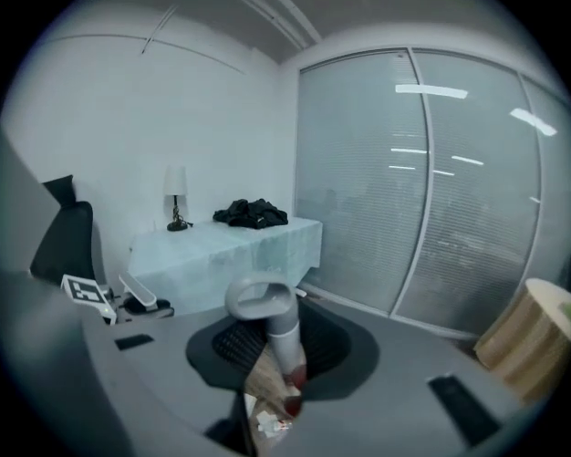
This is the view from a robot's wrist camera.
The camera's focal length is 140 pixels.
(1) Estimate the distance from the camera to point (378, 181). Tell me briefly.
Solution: Point (378, 181) lies at roughly 81.9 centimetres from the camera.
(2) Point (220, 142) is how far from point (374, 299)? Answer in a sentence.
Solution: Taking depth into account, point (374, 299) and point (220, 142) are 174.7 centimetres apart.
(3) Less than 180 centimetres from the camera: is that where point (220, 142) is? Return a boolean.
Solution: True
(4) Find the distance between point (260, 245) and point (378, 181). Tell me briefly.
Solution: The distance of point (260, 245) from point (378, 181) is about 88.4 centimetres.
